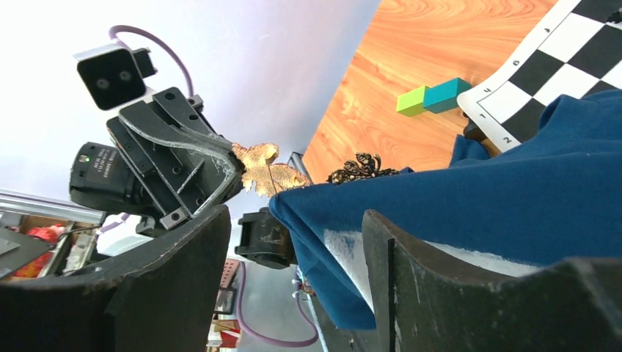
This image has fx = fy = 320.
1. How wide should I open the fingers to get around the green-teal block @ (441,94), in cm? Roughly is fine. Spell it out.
three centimetres
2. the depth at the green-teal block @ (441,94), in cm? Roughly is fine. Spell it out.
thirty-eight centimetres
